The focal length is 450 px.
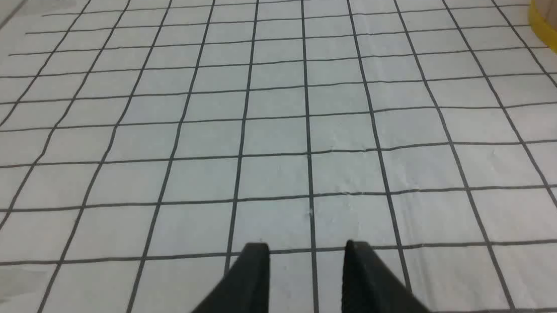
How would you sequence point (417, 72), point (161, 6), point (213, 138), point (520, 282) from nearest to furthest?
point (520, 282)
point (213, 138)
point (417, 72)
point (161, 6)

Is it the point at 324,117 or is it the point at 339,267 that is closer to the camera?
the point at 339,267

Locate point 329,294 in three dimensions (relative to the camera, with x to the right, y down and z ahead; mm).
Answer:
(27, 73, 239)

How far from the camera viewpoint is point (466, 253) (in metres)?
0.250

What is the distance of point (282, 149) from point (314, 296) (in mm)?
115

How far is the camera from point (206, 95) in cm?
37.7

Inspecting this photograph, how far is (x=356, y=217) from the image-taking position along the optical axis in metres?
0.273

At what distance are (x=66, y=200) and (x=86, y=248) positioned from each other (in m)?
0.046

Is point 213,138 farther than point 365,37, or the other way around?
point 365,37

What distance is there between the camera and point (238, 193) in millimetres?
295

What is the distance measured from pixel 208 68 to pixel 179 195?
0.150 m

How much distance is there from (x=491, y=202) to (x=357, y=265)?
0.206 metres

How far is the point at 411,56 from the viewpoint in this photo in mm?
396

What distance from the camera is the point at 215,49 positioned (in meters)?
0.430

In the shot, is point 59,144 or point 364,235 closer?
point 364,235

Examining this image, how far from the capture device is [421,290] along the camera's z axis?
0.777 feet

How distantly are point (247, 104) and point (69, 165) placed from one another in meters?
0.137

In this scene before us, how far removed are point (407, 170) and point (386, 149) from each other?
0.078 ft

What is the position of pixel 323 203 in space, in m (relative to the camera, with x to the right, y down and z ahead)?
(0.028, 0.030, 0.283)

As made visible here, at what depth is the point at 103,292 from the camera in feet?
0.826

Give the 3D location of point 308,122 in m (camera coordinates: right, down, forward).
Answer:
(0.022, -0.026, 0.341)

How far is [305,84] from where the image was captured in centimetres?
37.8

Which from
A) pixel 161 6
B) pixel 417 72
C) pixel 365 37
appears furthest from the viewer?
pixel 161 6
